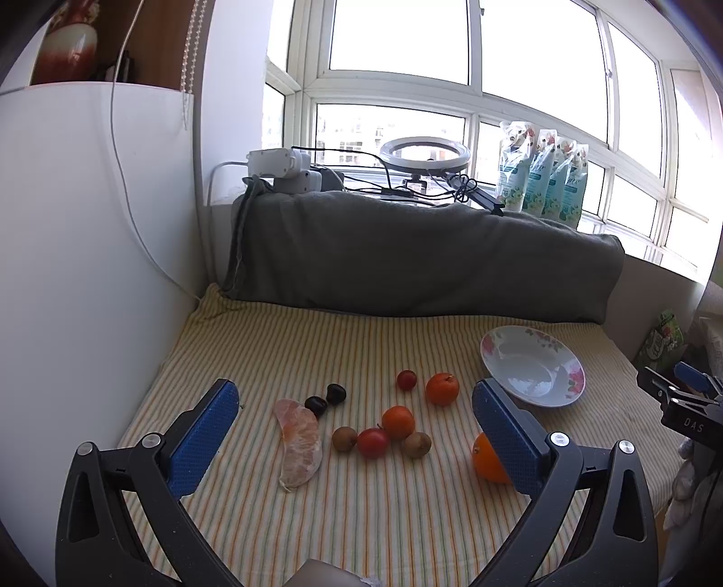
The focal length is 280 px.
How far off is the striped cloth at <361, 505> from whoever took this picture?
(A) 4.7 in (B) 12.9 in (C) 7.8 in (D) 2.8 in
(C)
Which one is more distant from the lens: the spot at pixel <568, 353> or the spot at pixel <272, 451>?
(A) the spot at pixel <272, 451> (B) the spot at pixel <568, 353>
(B)
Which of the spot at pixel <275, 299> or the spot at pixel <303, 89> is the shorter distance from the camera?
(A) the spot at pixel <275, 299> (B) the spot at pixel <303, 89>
(A)
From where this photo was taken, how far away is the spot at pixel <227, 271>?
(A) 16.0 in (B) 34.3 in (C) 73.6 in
(A)
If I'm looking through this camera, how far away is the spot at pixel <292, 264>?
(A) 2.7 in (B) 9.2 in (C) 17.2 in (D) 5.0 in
(C)
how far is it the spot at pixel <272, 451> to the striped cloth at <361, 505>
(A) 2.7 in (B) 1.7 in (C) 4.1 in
(C)
